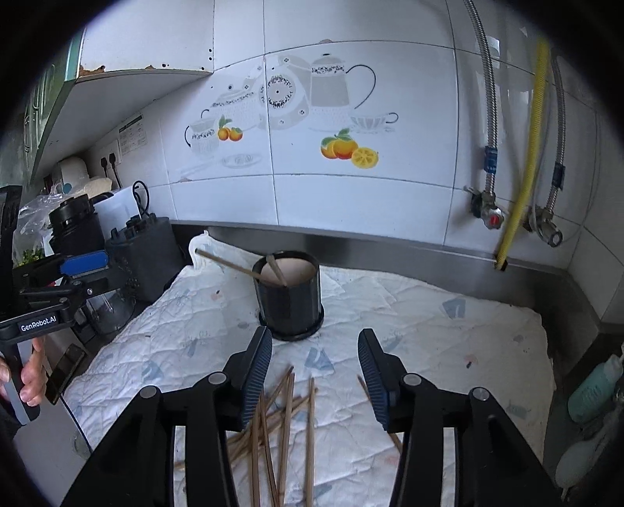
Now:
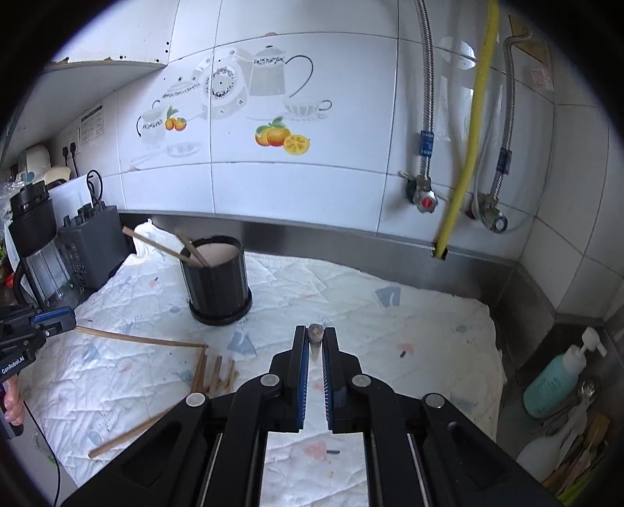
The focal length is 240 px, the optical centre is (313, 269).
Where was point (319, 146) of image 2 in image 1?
[387, 159]
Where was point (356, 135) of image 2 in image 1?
[423, 149]
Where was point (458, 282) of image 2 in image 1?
[515, 293]
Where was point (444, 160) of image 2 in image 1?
[505, 174]
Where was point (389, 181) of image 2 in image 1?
[456, 196]
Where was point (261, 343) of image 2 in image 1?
[338, 359]
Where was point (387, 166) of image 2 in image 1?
[453, 181]
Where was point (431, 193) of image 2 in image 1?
[498, 210]
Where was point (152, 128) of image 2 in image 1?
[203, 138]
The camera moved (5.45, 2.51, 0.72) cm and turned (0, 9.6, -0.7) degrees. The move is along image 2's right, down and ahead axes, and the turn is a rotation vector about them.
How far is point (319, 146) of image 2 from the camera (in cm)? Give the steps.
In image 1: (387, 159)
Lens distortion: too large to triangulate
Depth by eye ≈ 36.2 cm
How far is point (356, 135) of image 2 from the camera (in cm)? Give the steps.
In image 1: (423, 149)
Lens distortion: too large to triangulate
Depth by eye ≈ 34.1 cm
